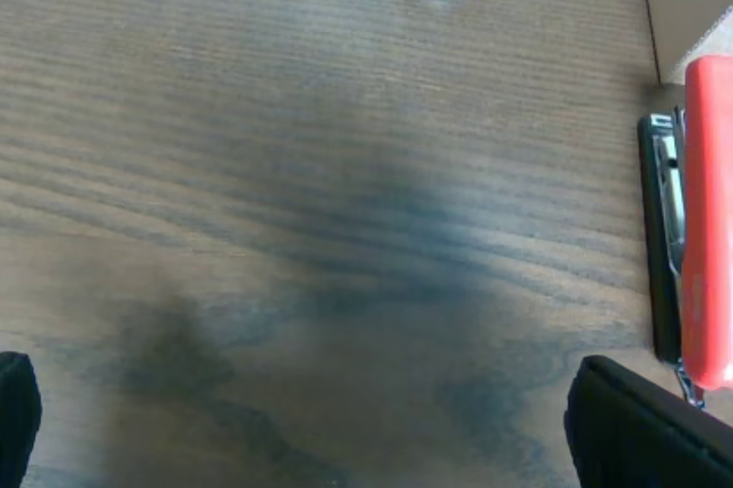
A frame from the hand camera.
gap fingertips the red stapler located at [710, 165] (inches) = 5.6
